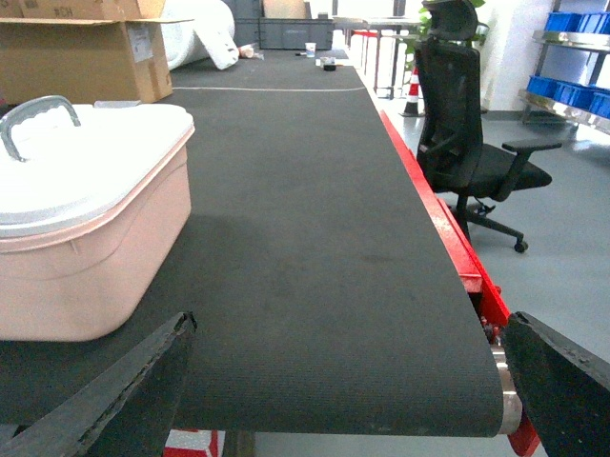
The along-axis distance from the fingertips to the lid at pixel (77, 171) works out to 24 centimetres.
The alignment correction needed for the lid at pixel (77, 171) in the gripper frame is 22 centimetres to the left and 5 centimetres down.
